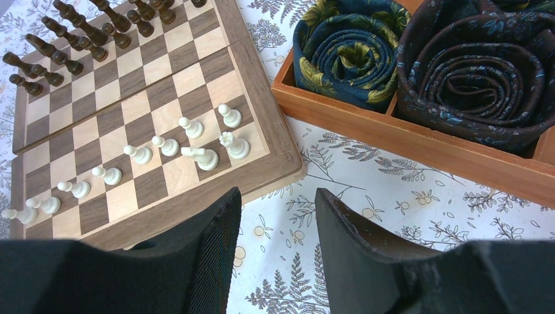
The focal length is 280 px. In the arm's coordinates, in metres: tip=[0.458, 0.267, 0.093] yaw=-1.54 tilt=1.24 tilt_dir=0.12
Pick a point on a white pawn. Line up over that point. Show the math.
White pawn: at (230, 114)
Spot straight below the gripper: (308, 219)
Offset right in the picture ≈ -0.055 m
Offset up in the picture ≈ 0.085 m
Picture right, in the arm's axes = (cos(yaw), sin(yaw)) = (cos(-1.54), sin(-1.54)) = (0.031, -1.000)
Picture up, in the arm's axes = (-sin(yaw), cos(yaw)) = (1.000, 0.031)
Move = offset right × picture right + offset up × picture up = -0.055 × (0.031, -1.000) + 0.085 × (1.000, 0.031) = (0.083, 0.058) m
New position = tip + move = (0.458, 0.267) + (0.083, 0.058) = (0.541, 0.325) m
Distance to move = √(0.083² + 0.058²) = 0.101 m
Already lined up (within 0.02 m)? 0.101 ≥ 0.02, so no
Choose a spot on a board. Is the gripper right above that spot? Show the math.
Board: at (197, 78)
Spot straight below the gripper: (308, 219)
Offset right in the picture ≈ -0.096 m
Offset up in the picture ≈ 0.134 m
Picture right, in the arm's axes = (cos(yaw), sin(yaw)) = (cos(-1.54), sin(-1.54)) = (0.031, -1.000)
Picture up, in the arm's axes = (-sin(yaw), cos(yaw)) = (1.000, 0.031)
Move = offset right × picture right + offset up × picture up = -0.096 × (0.031, -1.000) + 0.134 × (1.000, 0.031) = (0.131, 0.100) m
New position = tip + move = (0.458, 0.267) + (0.131, 0.100) = (0.589, 0.367) m
Distance to move = √(0.131² + 0.100²) = 0.165 m
Lined up (within 0.02 m)? 0.165 ≥ 0.02, so no
